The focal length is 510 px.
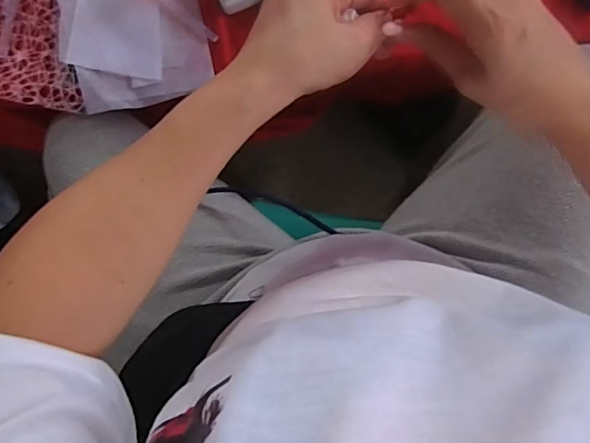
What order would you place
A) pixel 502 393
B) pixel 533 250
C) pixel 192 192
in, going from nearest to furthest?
pixel 502 393 → pixel 192 192 → pixel 533 250

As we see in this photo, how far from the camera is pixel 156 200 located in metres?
0.275

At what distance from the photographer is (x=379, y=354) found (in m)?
0.231

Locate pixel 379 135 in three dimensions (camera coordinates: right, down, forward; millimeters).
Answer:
(154, -158, 914)

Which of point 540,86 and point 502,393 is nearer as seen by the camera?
point 502,393

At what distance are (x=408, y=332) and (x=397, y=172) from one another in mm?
707

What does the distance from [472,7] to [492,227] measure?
8.38 inches

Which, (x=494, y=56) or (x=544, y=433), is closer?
(x=544, y=433)

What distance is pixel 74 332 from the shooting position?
0.872 feet

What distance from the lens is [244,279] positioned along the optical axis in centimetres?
44.1

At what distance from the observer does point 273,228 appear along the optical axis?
0.533 metres

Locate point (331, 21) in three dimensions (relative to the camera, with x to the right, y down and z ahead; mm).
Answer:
(22, -118, 290)

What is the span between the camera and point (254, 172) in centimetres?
99.7

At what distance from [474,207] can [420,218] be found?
0.166ft

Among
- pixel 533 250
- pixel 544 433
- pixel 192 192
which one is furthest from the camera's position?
pixel 533 250

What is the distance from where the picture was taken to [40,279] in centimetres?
25.6

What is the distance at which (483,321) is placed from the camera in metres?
0.255

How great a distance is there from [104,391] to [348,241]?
224 millimetres

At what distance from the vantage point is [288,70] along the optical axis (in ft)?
0.934

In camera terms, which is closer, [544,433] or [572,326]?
[544,433]

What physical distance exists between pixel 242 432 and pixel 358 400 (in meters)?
0.047

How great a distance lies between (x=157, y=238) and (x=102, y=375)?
0.243ft

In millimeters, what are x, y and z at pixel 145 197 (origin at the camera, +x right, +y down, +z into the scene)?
(-80, -14, 273)
